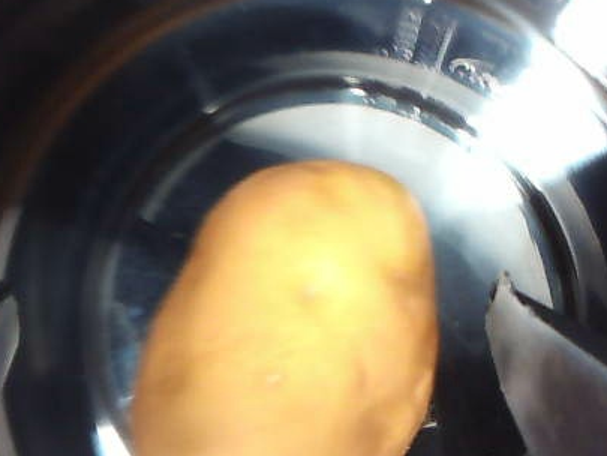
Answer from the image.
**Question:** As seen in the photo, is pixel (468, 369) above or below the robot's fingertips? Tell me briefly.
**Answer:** In the photo, pixel (468, 369) is below the robot's fingertips.

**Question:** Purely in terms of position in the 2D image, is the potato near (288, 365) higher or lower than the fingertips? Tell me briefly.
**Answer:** In the 2D image, the potato near (288, 365) appears lower than the fingertips.

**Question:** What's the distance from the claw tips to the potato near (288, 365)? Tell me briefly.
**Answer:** The Euclidean distance from the gripper fingertips to the potato near (288, 365) is 0.7 inches.

